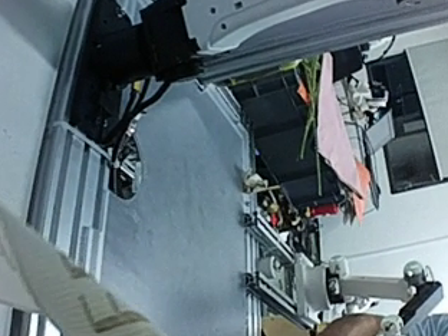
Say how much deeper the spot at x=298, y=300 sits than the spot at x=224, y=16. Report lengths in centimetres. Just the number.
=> 64.2
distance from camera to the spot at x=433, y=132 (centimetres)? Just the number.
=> 519.5
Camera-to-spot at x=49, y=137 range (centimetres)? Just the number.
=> 46.0
